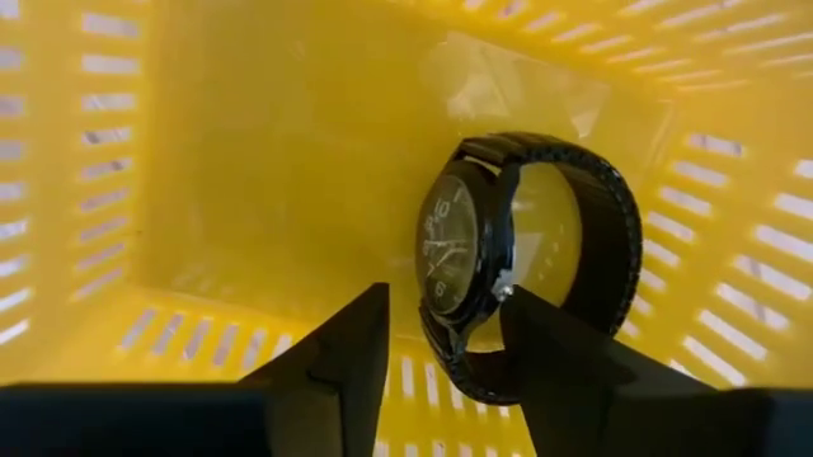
1. how should u move the fingers to reach the black wristwatch near [473, 259] (side, height, depth)
A. 3mm to the right; 21mm up; 20mm back B. 3mm to the right; 21mm down; 20mm back
A
